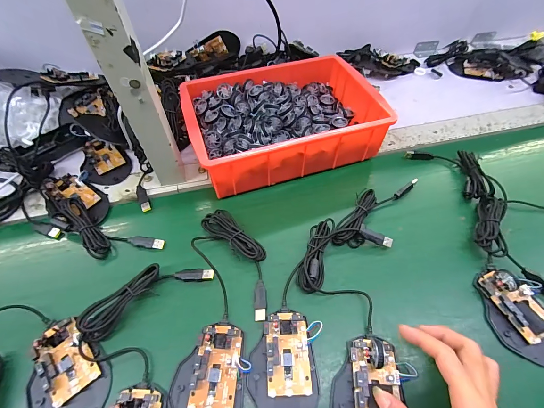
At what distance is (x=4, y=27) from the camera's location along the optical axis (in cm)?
49.6

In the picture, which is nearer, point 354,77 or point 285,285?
point 285,285

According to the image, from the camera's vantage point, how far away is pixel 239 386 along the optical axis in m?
0.290

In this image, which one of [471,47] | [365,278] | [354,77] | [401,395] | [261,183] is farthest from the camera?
[471,47]

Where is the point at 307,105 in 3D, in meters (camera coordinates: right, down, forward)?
(0.059, -0.166, 0.479)

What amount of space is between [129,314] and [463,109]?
67.8cm

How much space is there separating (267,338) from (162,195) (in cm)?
26.3

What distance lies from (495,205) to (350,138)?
22.0 centimetres

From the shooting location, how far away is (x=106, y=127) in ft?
1.567

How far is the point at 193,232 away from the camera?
0.404 m

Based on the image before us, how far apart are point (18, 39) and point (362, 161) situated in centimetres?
65.2

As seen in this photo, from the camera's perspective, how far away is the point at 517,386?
0.296 meters

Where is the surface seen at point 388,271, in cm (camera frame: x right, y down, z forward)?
(14.8, 8.5, 36.0)

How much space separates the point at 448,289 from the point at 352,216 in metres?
0.144

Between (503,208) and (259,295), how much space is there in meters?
0.348

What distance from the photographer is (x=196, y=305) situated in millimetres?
336

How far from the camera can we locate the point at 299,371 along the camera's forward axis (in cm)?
29.3

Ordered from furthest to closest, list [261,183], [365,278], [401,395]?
[261,183]
[365,278]
[401,395]

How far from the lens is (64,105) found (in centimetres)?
50.4

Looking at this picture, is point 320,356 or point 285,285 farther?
point 285,285

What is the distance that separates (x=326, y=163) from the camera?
44.5cm

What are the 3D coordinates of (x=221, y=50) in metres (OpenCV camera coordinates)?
(-0.099, -0.303, 0.557)

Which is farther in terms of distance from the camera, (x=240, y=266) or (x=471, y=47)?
(x=471, y=47)
